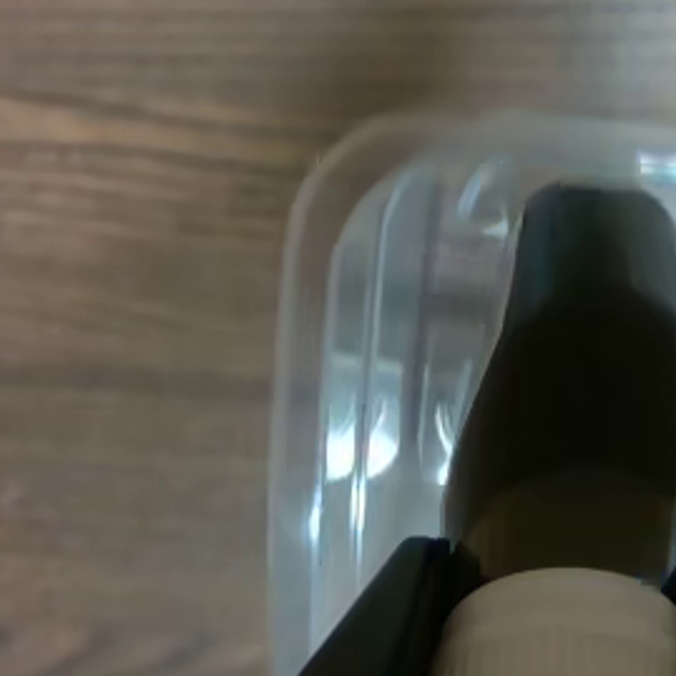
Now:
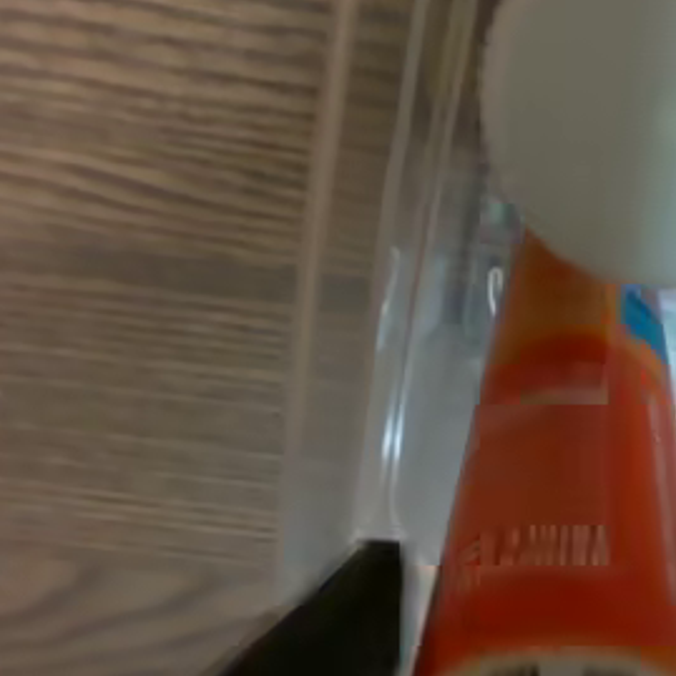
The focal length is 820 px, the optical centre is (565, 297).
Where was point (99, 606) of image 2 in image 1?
[109, 667]
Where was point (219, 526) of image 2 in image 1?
[212, 593]
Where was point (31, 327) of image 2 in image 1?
[51, 432]
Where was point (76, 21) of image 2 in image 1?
[88, 190]
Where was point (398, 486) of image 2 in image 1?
[363, 554]
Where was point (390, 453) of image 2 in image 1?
[356, 526]
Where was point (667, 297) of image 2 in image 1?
hidden
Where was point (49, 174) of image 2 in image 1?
[66, 309]
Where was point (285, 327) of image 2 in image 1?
[263, 425]
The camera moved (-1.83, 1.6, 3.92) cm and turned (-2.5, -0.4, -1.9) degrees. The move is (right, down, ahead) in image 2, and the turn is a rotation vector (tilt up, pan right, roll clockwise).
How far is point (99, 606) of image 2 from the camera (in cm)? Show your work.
Match in image 1: (109, 667)
Lens distortion: too large to triangulate
Depth ≈ 21.8 cm
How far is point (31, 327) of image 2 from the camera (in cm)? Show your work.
Match in image 1: (51, 432)
Lens distortion: too large to triangulate
Depth ≈ 18.7 cm
